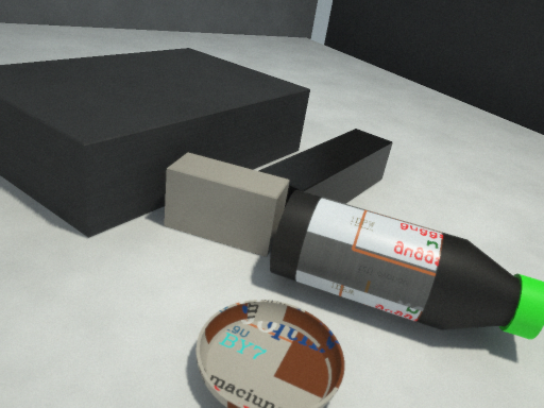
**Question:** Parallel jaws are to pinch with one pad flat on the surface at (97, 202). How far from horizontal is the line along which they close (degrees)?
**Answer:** 0°

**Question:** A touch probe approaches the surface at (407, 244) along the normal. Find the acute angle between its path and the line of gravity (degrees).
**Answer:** 29°

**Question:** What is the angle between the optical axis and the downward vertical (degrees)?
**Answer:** 61°

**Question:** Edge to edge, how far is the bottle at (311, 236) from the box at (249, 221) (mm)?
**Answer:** 9 millimeters

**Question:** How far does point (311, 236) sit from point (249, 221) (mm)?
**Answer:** 50 millimeters

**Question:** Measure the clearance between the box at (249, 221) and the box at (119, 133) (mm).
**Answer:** 9 millimeters

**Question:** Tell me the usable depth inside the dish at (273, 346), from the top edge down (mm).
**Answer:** 9 millimeters

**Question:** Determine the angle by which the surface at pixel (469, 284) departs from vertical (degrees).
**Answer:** 35°

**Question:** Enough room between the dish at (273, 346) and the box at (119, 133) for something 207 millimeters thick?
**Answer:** No

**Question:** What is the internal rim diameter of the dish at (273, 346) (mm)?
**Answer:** 61 millimeters

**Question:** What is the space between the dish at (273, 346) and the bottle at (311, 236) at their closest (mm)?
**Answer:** 20 millimeters

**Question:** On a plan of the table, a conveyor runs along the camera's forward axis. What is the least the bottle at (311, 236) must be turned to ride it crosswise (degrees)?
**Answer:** 19°

